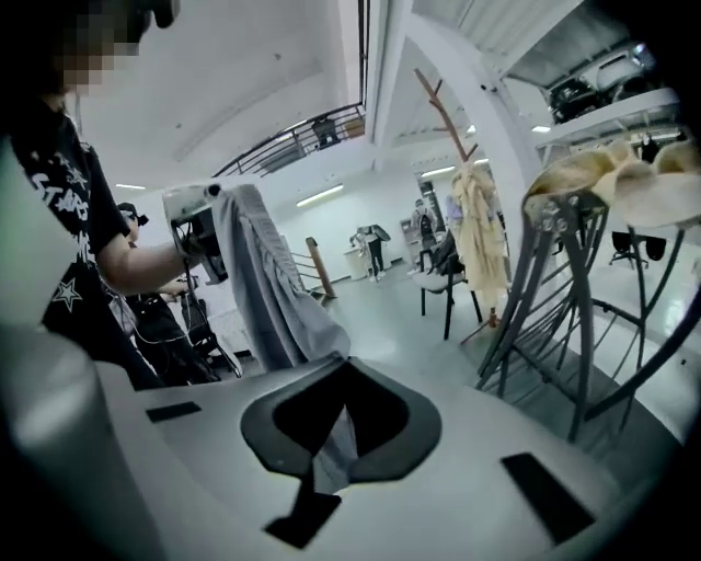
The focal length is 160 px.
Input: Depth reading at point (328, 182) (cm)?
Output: 377 cm
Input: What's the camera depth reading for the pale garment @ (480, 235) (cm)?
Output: 67 cm
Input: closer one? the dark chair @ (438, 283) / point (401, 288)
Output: The dark chair @ (438, 283)
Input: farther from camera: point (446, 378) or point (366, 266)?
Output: Point (366, 266)
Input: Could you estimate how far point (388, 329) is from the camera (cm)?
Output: 162 cm
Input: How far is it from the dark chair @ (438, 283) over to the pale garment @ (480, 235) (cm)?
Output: 53 cm
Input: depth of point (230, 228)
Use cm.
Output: 12 cm
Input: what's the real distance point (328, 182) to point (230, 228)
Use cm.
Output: 434 cm
